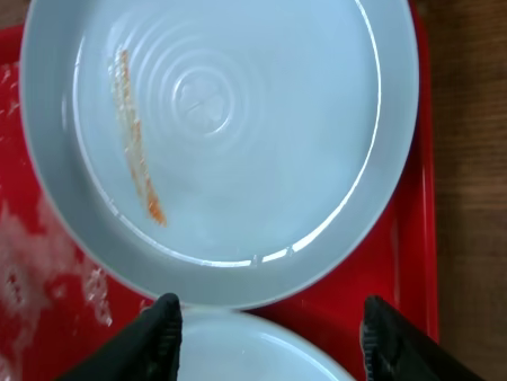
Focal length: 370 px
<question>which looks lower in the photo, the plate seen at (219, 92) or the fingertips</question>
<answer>The fingertips are lower in the photo.</answer>
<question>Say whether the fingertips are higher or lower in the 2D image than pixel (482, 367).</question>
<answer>The fingertips are higher in the 2D image.</answer>
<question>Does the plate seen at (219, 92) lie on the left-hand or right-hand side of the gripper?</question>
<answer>Aligning the TCP with the plate seen at (219, 92) requires a shift to the left.</answer>
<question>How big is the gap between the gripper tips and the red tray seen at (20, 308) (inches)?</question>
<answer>Measured at the fingertips, my distance to the red tray seen at (20, 308) is 8.3 inches.</answer>
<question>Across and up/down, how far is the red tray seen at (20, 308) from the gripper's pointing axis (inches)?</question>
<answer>To line the gripper up with the red tray seen at (20, 308) in its own frame, it should move 6.2 inches left and 3.9 inches down.</answer>
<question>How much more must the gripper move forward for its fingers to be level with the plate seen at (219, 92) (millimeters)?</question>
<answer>The approach depth from the fingertips to the plate seen at (219, 92) is about 103 millimeters.</answer>
